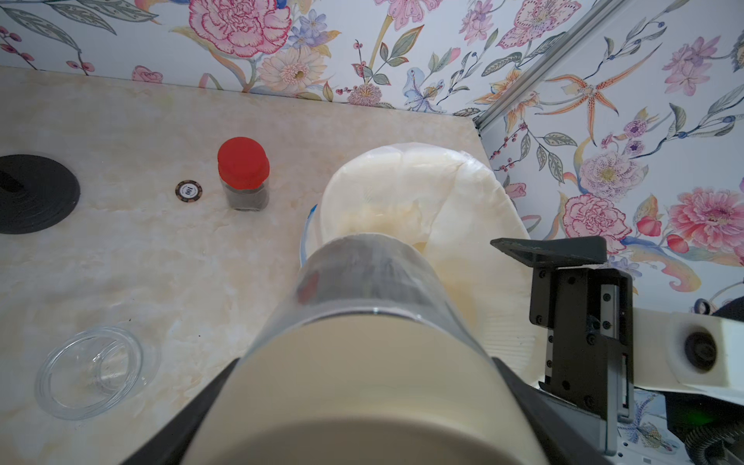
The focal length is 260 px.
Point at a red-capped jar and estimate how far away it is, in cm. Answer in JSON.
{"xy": [243, 177], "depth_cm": 37.6}
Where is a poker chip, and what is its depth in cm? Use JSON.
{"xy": [187, 190], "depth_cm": 46.1}
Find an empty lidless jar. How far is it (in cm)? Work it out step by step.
Pixel: (94, 370)
Edges: (74, 335), (113, 405)
Size in the image = sqrt((113 - 74)^2 + (405 - 335)^2) = 80 px
Real size ≈ 10.3 cm
Distance from the camera = focal length * real size / size in the image = 260 * 10.3 / 80 = 33.5 cm
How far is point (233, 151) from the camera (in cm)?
37.6
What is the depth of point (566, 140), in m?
0.708
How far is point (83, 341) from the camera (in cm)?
35.0
